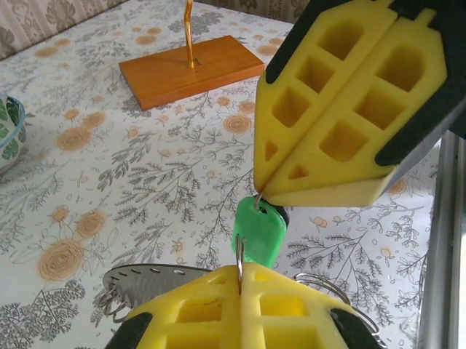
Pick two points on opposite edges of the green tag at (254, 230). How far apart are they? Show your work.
Physical size ≈ 1.9 cm
Opposite edges: (234, 224), (283, 239)
Size in the image = √((283 − 234)² + (239 − 224)²) = 51 px
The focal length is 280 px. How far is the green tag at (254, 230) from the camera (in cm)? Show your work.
Distance from the camera = focal length × physical size / size in the image = 280 × 1.9 / 51 = 10.4 cm
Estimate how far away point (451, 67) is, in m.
0.067
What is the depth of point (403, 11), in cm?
7.3
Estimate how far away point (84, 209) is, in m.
0.304
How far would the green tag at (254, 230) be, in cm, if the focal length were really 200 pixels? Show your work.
Distance from the camera = focal length × physical size / size in the image = 200 × 1.9 / 51 = 7.5 cm
